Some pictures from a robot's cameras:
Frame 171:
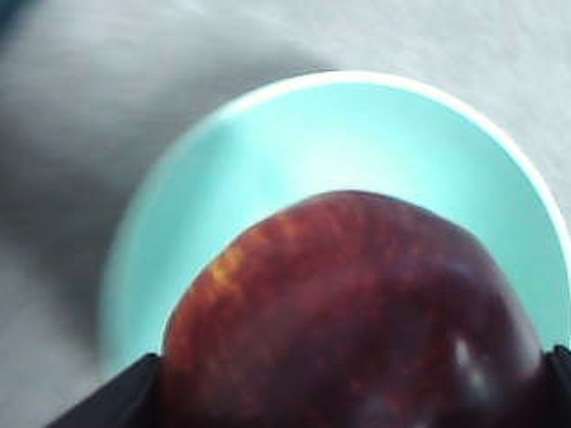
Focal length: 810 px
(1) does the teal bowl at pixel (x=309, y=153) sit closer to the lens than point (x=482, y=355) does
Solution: No.
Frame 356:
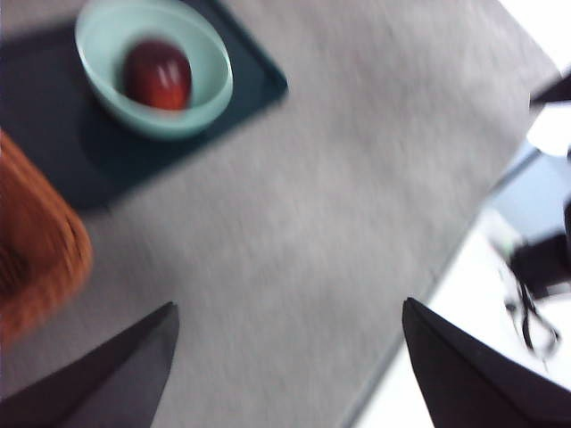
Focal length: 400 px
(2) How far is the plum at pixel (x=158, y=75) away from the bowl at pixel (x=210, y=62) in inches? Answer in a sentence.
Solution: That's roughly 2.6 inches.
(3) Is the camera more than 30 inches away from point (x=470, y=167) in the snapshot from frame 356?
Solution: No.
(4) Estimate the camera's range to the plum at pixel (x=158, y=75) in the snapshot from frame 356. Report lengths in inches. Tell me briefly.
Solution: 13.3 inches.
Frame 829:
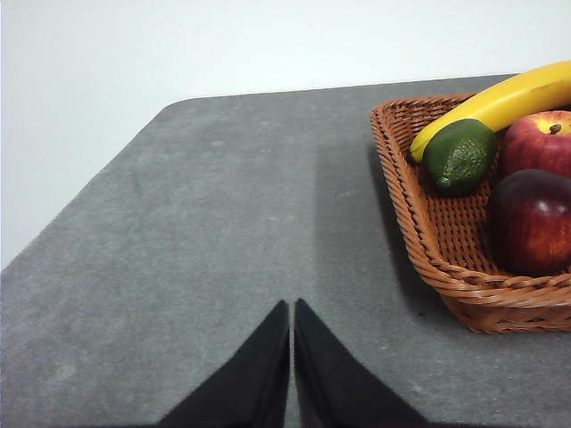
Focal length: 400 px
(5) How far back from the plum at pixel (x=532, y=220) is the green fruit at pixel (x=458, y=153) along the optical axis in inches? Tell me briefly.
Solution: Roughly 3.4 inches.
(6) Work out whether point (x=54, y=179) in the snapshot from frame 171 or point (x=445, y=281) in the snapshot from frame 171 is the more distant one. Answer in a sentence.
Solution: Point (x=54, y=179) in the snapshot from frame 171 is the more distant one.
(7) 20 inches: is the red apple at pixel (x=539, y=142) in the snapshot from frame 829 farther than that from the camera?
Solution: No.
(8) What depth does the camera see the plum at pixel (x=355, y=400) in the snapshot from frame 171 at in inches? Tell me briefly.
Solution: Maybe 3.9 inches.
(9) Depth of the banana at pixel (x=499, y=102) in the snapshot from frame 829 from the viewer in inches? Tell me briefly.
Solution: 15.0 inches.
